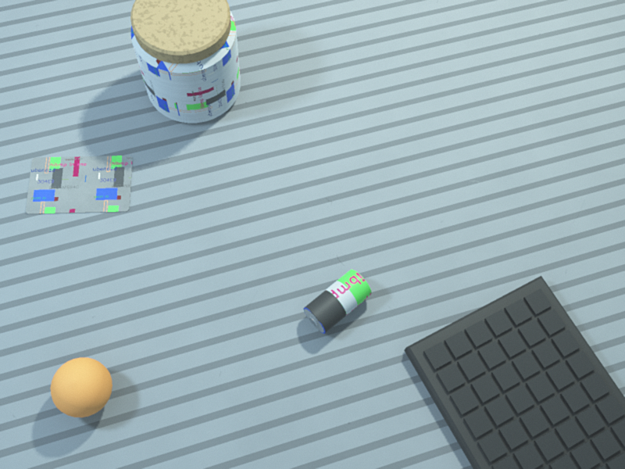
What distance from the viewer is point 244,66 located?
2.110 ft

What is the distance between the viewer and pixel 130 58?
64.1cm

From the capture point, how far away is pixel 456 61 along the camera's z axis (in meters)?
0.656

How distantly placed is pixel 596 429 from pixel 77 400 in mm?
378

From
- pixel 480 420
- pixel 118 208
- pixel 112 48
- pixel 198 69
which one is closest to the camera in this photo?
pixel 480 420

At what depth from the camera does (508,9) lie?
684mm

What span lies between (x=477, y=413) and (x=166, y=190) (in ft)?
1.023

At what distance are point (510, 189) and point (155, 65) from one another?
320 millimetres

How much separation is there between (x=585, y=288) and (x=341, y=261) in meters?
0.205

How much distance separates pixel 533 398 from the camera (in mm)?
519

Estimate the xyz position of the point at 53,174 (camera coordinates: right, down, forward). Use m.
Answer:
(-0.223, -0.051, 0.589)

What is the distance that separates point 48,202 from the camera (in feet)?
1.898

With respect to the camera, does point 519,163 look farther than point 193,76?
Yes

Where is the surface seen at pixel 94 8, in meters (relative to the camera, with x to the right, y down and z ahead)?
(-0.210, -0.218, 0.661)

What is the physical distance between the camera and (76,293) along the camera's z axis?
549 mm

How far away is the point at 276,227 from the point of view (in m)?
0.580

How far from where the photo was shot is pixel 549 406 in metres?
0.514

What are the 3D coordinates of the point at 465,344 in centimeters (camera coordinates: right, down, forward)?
(11.8, 8.5, 53.0)

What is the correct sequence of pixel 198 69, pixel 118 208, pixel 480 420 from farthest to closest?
pixel 118 208
pixel 198 69
pixel 480 420

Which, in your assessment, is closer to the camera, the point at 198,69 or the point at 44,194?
the point at 198,69

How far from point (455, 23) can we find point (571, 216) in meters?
0.223

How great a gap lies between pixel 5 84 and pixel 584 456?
0.578 metres
